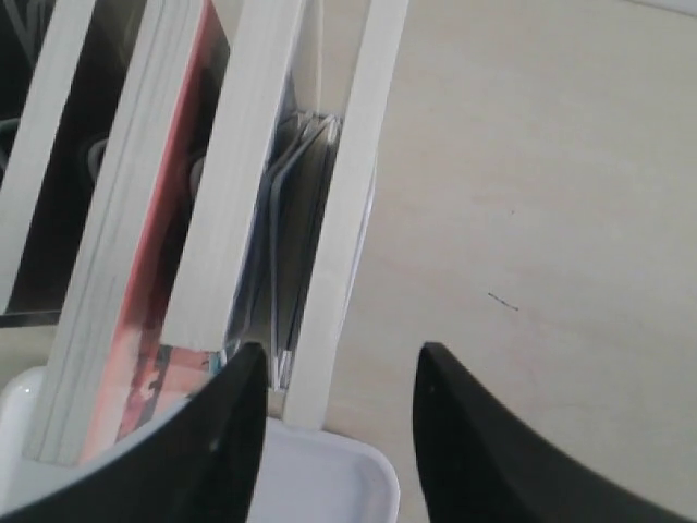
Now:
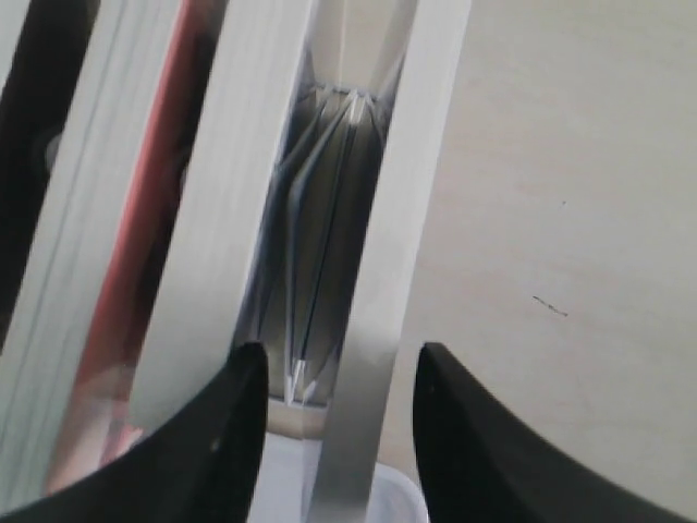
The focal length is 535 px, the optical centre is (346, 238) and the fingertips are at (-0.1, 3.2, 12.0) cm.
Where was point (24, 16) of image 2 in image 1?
[80, 50]
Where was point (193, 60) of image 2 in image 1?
[199, 89]
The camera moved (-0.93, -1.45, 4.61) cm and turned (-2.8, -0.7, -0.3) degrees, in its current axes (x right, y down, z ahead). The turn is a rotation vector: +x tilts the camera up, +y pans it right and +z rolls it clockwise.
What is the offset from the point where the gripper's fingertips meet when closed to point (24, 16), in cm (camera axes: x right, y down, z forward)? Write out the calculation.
In image 1: (80, 50)
Lens distortion: small
With the camera's turn undone = (80, 50) rotated by (2.8, 0.7, 0.3) degrees = (84, 20)
Shift in x = 84 - 24 = 60 px
Pixels from centre = 84 - 346 = -262 px
Depth = (focal length · move right - pixels from centre · move ahead) / shift = (535 · (-0.93) - (-262) · 4.61) / 60 = (-497.55 - (-1207.82)) / 60 = 710.27 / 60 = 11.8 cm
Right of the camera = (x - centre x) · depth / focal length = (24 - 346) · 11.8 / 535 = -7.1 cm
Down from the camera = (y - centre y) · depth / focal length = (16 - 238) · 11.8 / 535 = -4.9 cm
From the fingertips = (right, down, depth) - fingertips = (-7.1, -4.9, 11.8) - (-0.1, 3.2, 12.0) = (-7.0, -8.1, -0.2) cm
Between the fingers? no
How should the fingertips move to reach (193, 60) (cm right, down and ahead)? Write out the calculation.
In image 1: (199, 89)
Lens distortion: small
With the camera's turn undone = (199, 89) rotated by (2.8, 0.7, 0.3) degrees = (205, 60)
Shift in x = 205 - 193 = 12 px
Pixels from centre = 205 - 346 = -141 px
Depth = (focal length · move right - pixels from centre · move ahead) / shift = (535 · (-0.93) - (-141) · 4.61) / 12 = (-497.55 - (-650.01)) / 12 = 152.46 / 12 = 12.7 cm
Right of the camera = (x - centre x) · depth / focal length = (193 - 346) · 12.7 / 535 = -3.6 cm
Down from the camera = (y - centre y) · depth / focal length = (60 - 238) · 12.7 / 535 = -4.2 cm
From the fingertips = (right, down, depth) - fingertips = (-3.6, -4.2, 12.7) - (-0.1, 3.2, 12.0) = (-3.5, -7.4, 0.7) cm
Between the fingers? no
